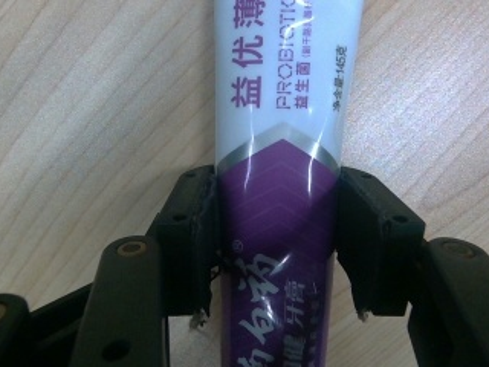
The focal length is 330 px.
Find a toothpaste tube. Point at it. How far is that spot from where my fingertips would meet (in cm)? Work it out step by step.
Where the fingertips would meet: pixel (272, 205), depth ≈ 11.4 cm
Toothpaste tube: pixel (286, 40), depth ≈ 7.3 cm
Ahead = object depth - fingertip depth = 7.3 - 11.4 = -4.1 cm
Right of the fingertips ≈ 0.0 cm
Down from the fingertips ≈ -3.9 cm
Straight-line distance = sqrt(ahead^2 + right^2 + down^2) = sqrt((-4.1)^2 + 0.0^2 + (-3.9)^2) = 5.7 cm
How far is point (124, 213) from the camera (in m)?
0.11
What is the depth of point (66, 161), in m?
0.10
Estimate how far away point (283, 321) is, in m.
0.08
